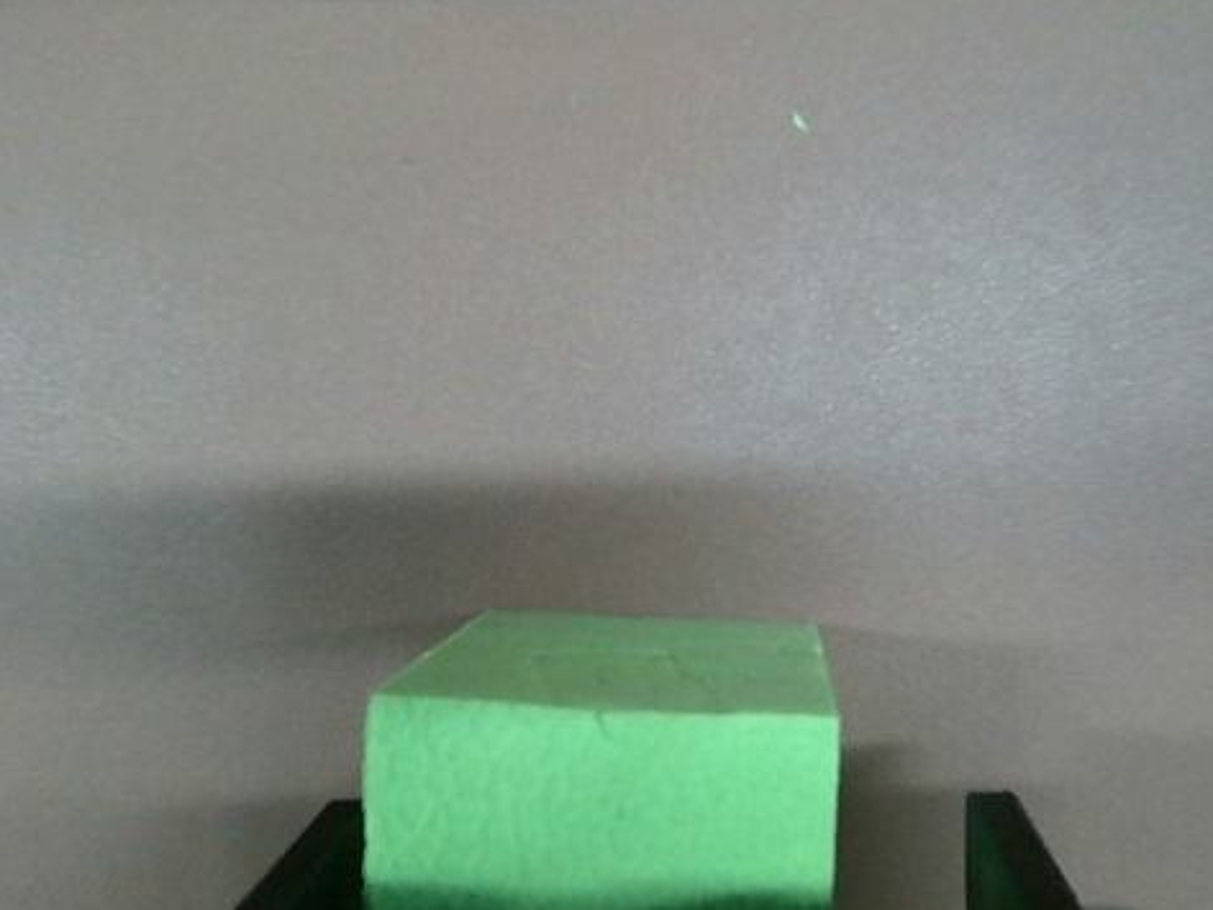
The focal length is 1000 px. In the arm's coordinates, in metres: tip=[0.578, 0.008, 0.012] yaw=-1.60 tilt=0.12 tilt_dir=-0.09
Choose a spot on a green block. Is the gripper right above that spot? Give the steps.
Green block: pixel (601, 816)
Going straight down, the gripper lands at: (676, 808)
Offset right in the image ≈ -0.007 m
Offset up in the image ≈ 0.013 m
Image right, in the arm's axes = (cos(yaw), sin(yaw)) = (cos(-1.60), sin(-1.60)) = (-0.029, -1.000)
Image up, in the arm's axes = (-sin(yaw), cos(yaw)) = (1.000, -0.029)
Move = offset right × image right + offset up × image up = -0.007 × (-0.029, -1.000) + 0.013 × (1.000, -0.029) = (0.013, 0.007) m
New position = tip + move = (0.578, 0.008) + (0.013, 0.007) = (0.591, 0.015) m
Distance to move = √(0.013² + 0.007²) = 0.015 m
Lined up (within 0.02 m)? 0.015 < 0.02, so yes
